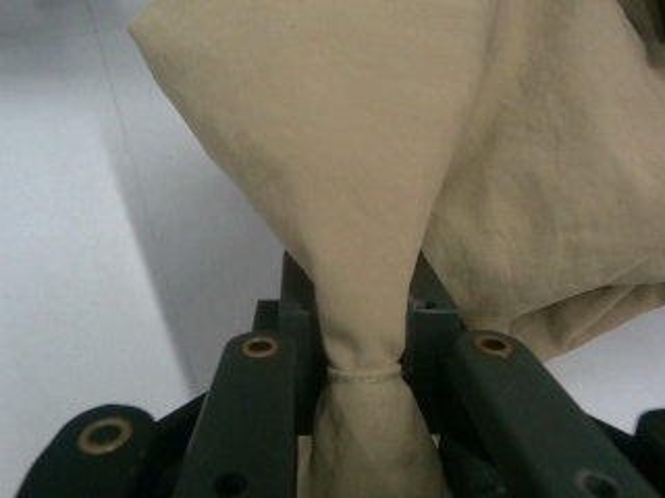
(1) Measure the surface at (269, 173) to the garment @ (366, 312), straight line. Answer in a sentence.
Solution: The distance separating the surface at (269, 173) and the garment @ (366, 312) is roughly 32 millimeters.
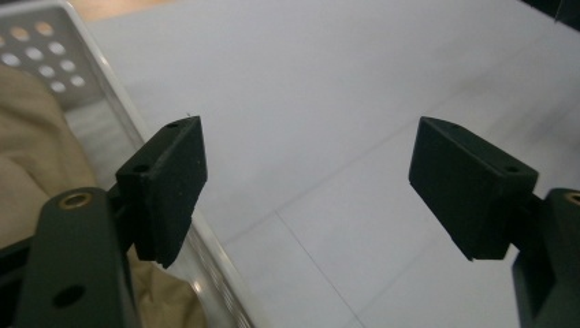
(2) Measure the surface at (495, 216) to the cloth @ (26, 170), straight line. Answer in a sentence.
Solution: The distance separating the surface at (495, 216) and the cloth @ (26, 170) is roughly 217 millimeters.
